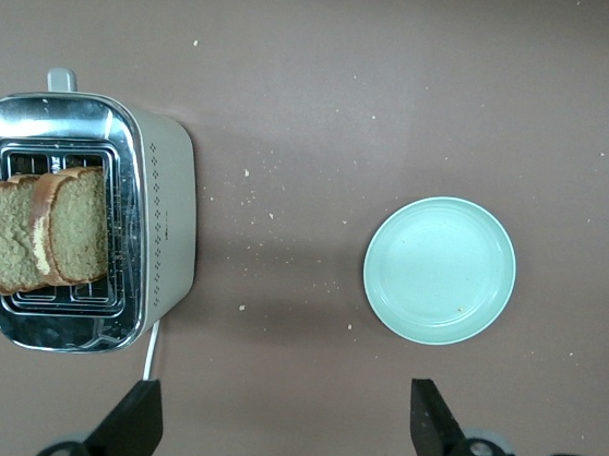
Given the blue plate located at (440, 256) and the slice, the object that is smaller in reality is the slice.
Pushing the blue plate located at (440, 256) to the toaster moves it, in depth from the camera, closer
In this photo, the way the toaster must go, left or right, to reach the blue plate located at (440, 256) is right.
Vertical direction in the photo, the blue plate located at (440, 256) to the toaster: up.
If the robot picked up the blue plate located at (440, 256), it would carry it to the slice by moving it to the left in the frame.
